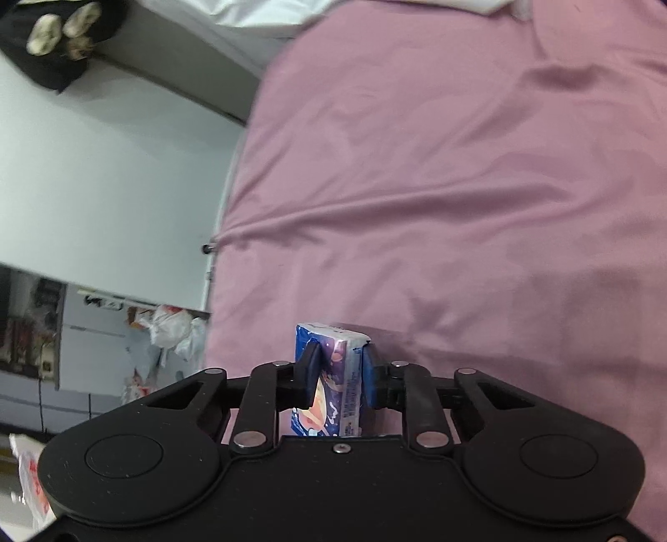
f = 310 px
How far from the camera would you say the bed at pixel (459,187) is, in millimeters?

153 mm

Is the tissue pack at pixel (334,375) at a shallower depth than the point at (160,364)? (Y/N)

Y

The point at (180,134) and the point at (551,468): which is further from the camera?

the point at (180,134)

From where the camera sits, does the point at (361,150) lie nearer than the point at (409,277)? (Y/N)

N

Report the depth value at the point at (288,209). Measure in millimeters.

260 mm

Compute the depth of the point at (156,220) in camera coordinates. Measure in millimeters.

1023 mm

